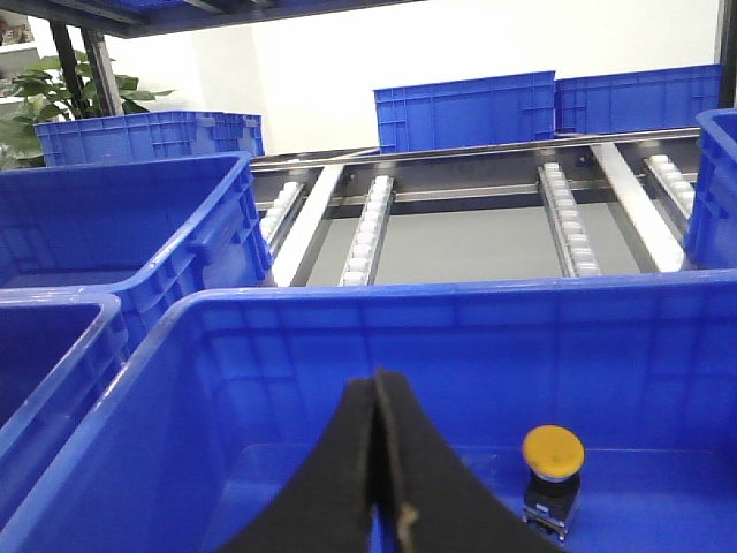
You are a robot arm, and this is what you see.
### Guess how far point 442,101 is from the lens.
1402 mm

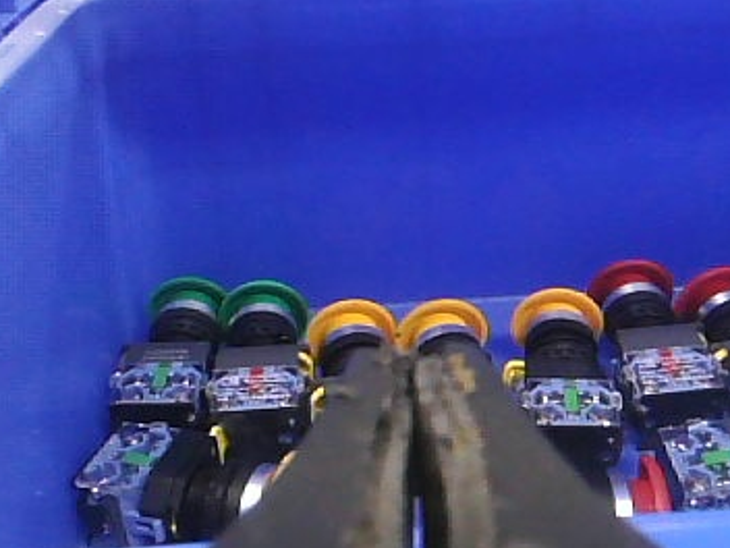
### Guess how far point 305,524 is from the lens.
85 mm

